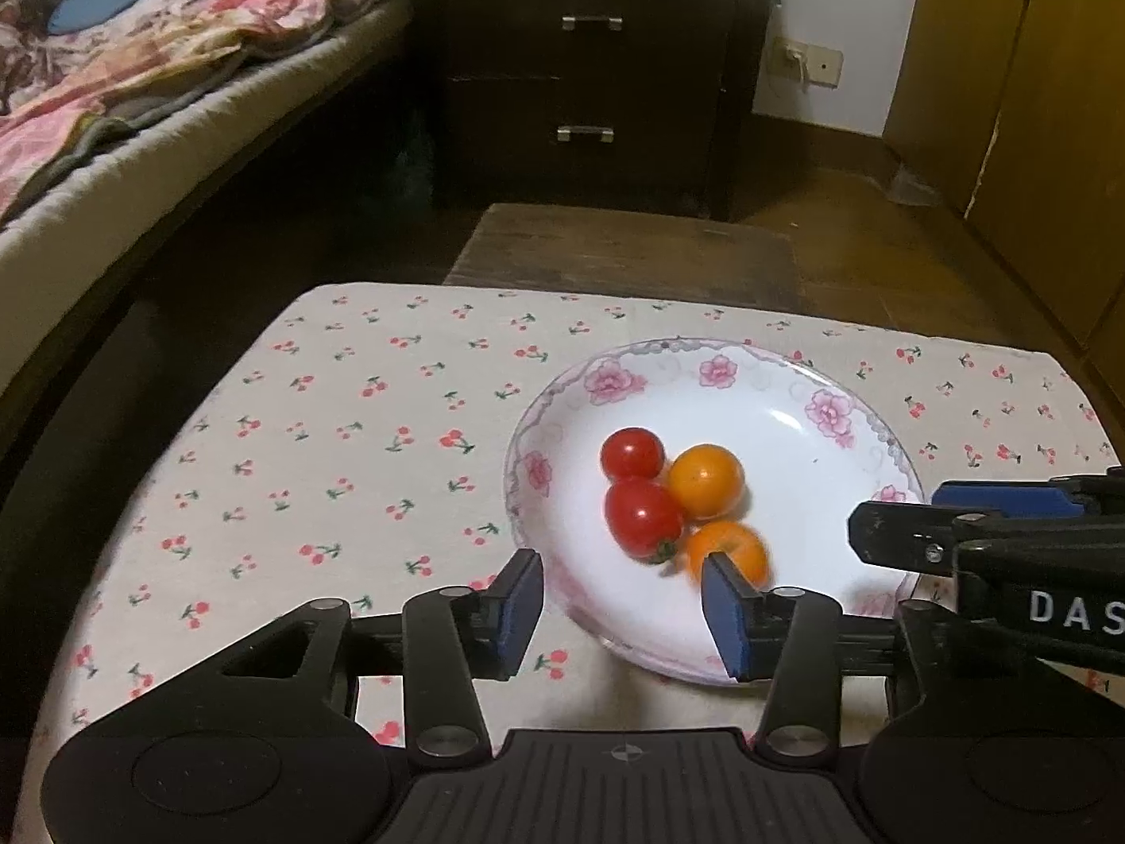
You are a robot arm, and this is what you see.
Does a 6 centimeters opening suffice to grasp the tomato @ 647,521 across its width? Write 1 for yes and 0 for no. 1
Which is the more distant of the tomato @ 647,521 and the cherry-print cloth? the cherry-print cloth
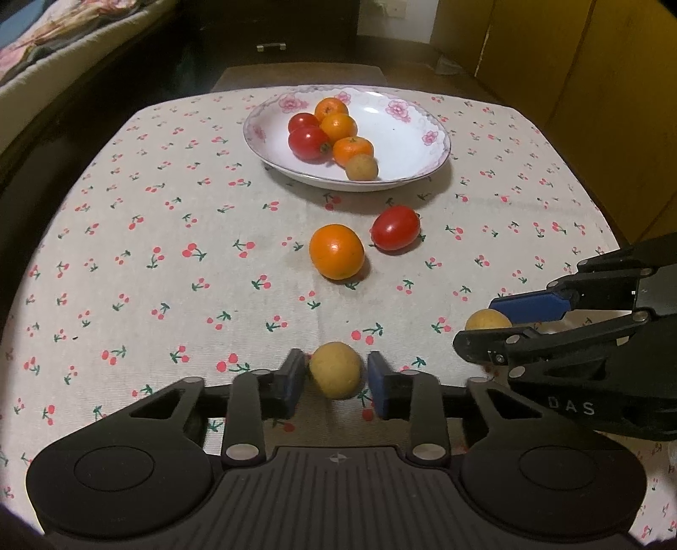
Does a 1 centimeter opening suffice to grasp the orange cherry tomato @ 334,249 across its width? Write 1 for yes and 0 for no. 0
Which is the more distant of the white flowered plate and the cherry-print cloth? the white flowered plate
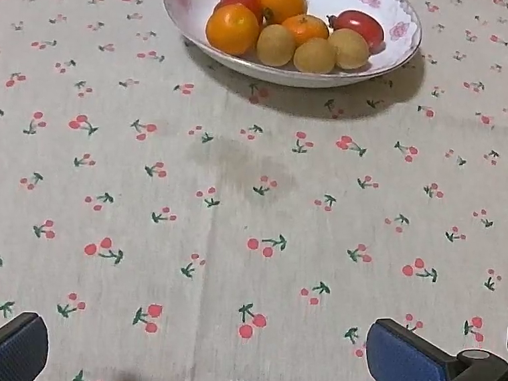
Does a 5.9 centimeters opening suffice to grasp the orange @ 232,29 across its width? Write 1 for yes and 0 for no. 1
